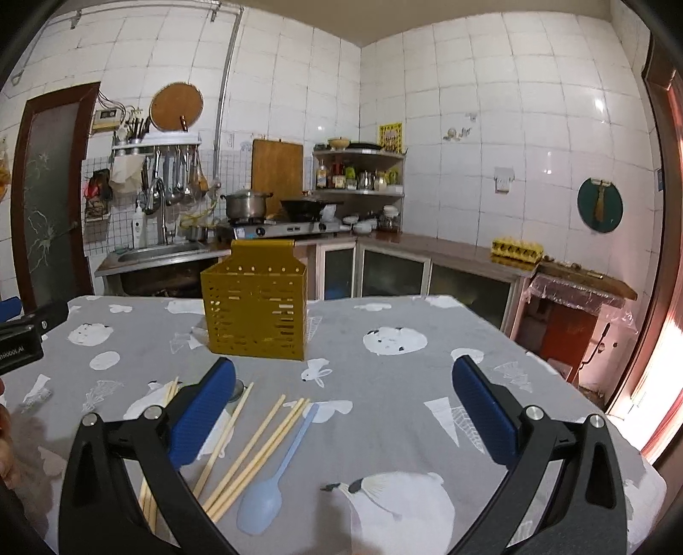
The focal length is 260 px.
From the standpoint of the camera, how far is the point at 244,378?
0.32 metres

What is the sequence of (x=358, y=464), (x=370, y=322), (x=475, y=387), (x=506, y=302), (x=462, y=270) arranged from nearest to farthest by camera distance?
(x=475, y=387) < (x=358, y=464) < (x=370, y=322) < (x=506, y=302) < (x=462, y=270)

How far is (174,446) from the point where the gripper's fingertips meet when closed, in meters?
0.09

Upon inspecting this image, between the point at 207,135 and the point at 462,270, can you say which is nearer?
the point at 462,270

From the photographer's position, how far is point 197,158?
1.34m

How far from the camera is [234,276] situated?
0.34 metres

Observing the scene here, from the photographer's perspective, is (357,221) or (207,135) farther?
(357,221)

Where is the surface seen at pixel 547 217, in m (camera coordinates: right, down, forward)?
(1.279, -0.396, 1.241)

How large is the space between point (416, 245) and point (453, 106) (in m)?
1.16

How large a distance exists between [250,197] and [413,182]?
127.0 cm

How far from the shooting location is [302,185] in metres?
1.95

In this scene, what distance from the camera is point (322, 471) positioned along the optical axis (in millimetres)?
194

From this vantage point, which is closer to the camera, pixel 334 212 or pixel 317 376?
pixel 317 376

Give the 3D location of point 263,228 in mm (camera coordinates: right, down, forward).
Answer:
(-413, -274, 1319)

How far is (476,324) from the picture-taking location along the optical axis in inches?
19.52

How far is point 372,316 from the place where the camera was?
0.52 m

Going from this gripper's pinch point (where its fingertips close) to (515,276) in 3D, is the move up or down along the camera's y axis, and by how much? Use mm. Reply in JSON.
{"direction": "up", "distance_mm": 53}

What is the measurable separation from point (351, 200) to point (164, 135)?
159.4 cm

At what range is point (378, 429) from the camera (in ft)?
0.82

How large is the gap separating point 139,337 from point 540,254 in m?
1.75

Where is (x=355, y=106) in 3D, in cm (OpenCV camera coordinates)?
(12.2, -166.3, 212.2)

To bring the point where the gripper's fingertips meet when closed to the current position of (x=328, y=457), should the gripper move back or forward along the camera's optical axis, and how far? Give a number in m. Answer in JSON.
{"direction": "forward", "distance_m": 0.081}

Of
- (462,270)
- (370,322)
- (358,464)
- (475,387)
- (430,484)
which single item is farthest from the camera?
(462,270)

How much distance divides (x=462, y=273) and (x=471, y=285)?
0.243 ft

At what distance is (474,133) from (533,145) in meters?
0.45

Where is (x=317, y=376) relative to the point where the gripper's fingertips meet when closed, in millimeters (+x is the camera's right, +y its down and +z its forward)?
(-35, 93, 210)

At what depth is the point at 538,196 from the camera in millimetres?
1260
